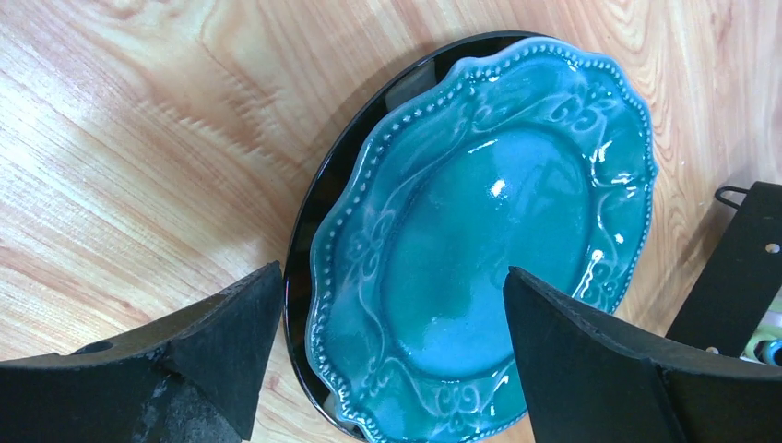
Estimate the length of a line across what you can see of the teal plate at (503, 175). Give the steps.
True size ≈ 18.5 cm
Edge pixels: (336, 399), (622, 73)
Apparent size = sqrt((622 - 336)^2 + (399 - 73)^2) = 434 px
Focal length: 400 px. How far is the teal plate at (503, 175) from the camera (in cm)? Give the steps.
Distance = focal length * true size / apparent size = 400 * 18.5 / 434 = 17.1 cm
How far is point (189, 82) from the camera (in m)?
0.14
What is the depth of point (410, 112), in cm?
13.8
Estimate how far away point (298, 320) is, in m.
0.15
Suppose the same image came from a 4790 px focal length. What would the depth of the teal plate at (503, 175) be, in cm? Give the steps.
Distance = focal length * true size / apparent size = 4790 * 18.5 / 434 = 204.2 cm
